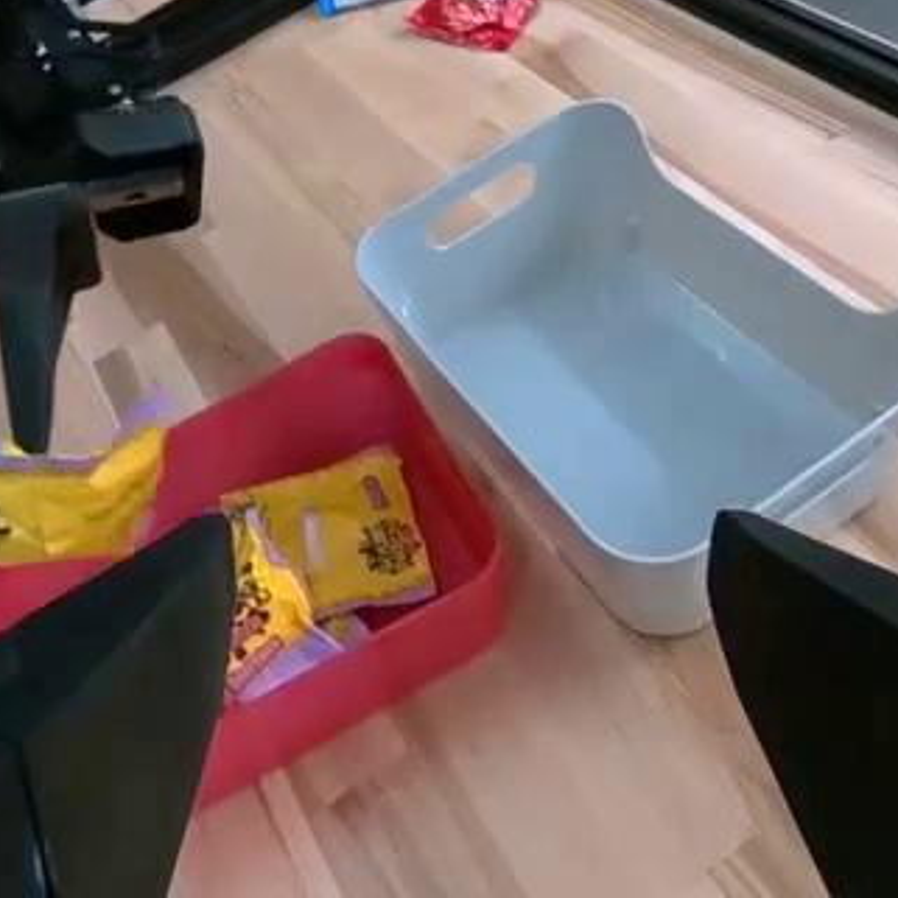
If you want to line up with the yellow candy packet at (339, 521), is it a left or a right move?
Left.
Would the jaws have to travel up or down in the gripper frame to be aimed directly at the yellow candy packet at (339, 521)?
You'd move down.
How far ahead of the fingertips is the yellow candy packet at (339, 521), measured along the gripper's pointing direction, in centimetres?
Around 23.5 centimetres to go.
